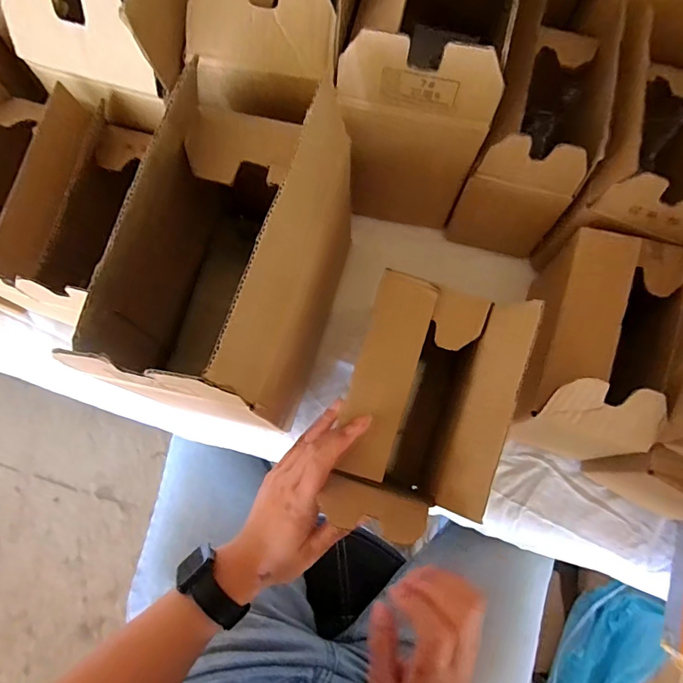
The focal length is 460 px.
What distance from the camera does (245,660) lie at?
0.43 meters

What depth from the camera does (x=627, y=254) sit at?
391mm

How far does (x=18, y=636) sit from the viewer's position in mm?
964

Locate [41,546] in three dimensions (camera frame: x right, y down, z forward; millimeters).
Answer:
(-696, 478, 1013)

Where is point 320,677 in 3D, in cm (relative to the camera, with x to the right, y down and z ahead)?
(-2.0, 32.1, 41.2)

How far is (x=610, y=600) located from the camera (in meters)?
0.69

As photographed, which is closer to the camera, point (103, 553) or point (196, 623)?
point (196, 623)

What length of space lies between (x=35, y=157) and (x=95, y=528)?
921 mm

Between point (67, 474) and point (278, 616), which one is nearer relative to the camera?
point (278, 616)

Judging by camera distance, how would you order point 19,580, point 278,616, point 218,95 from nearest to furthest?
point 218,95 → point 278,616 → point 19,580

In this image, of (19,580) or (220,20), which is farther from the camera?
(19,580)

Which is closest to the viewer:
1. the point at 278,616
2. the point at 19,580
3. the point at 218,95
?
the point at 218,95

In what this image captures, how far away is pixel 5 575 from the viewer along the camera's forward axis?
1.00 metres

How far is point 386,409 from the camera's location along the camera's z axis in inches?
14.52

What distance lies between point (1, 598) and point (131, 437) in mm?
455

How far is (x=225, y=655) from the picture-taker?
440 millimetres

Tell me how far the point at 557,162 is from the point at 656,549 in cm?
37.8

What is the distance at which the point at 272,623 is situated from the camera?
1.567 ft

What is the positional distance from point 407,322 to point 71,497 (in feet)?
3.44

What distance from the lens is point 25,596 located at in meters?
0.99

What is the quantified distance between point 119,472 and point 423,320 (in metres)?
0.97

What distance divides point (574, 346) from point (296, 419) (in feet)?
0.88

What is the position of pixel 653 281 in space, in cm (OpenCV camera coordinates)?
(26.2, -4.8, 39.8)
